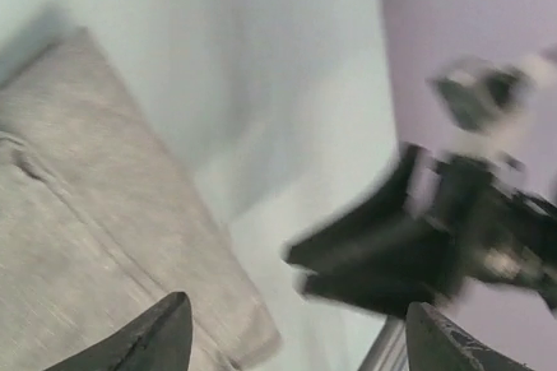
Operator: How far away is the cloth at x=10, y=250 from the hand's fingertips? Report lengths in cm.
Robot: 16.3 cm in a straight line.
